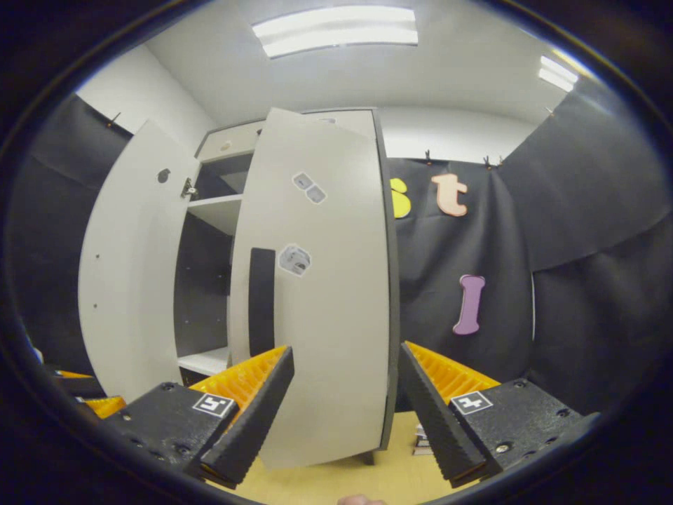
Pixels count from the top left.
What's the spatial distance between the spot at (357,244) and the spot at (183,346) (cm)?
52 cm.
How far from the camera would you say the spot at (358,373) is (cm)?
33 cm.
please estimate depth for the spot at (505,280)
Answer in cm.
78 cm.
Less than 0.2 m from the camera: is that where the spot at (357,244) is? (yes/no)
No.
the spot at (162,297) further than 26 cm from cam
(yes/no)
Yes.
